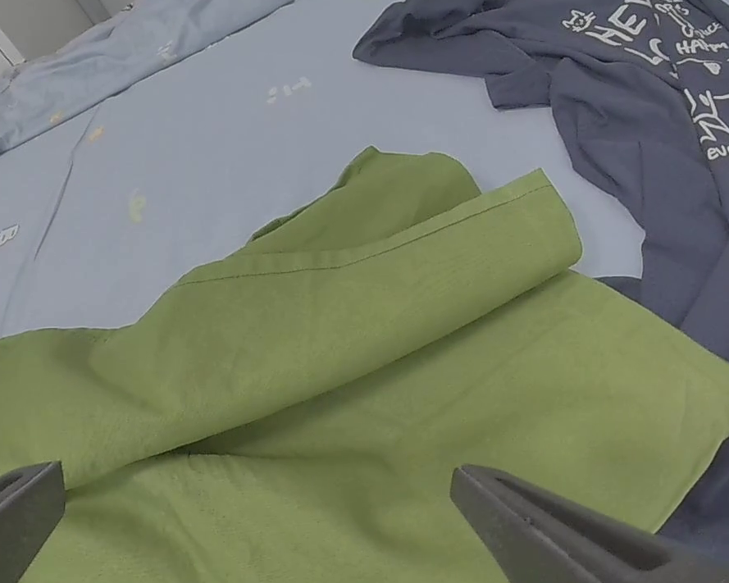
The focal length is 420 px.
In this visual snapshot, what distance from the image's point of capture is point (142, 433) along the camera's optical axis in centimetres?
19.2

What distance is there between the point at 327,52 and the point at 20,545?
50.2 cm

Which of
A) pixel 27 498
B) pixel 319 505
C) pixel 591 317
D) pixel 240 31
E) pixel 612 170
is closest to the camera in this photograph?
pixel 27 498

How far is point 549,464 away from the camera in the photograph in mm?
185

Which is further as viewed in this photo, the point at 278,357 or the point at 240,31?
the point at 240,31

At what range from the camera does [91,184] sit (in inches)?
16.59

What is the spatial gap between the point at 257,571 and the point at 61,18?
170.6cm

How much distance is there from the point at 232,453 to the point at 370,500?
7.5 centimetres

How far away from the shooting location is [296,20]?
1.695 ft

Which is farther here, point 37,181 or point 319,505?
point 37,181

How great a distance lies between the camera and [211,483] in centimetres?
19.9

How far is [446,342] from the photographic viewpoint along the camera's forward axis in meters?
0.229

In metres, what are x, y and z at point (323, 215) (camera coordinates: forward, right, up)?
(0.262, -0.024, 0.047)

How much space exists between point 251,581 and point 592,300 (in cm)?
21.8

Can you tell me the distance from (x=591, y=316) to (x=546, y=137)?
15.2cm

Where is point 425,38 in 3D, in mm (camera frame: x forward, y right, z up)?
(388, 70, 244)

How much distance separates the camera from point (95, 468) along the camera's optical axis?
191mm

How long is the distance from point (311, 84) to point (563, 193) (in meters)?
0.273

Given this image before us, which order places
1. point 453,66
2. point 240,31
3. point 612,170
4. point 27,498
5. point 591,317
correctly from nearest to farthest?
point 27,498
point 591,317
point 612,170
point 453,66
point 240,31

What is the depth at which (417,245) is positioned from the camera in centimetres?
22.5

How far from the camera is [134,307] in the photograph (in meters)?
0.299

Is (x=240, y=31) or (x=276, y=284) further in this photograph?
(x=240, y=31)

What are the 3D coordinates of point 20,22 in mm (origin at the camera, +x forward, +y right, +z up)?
(868, -1002, 835)
